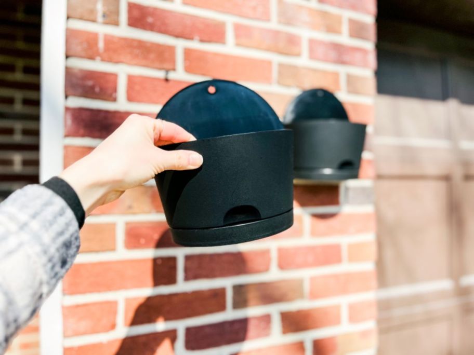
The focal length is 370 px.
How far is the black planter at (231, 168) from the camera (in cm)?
62.4
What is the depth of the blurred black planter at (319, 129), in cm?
95.3
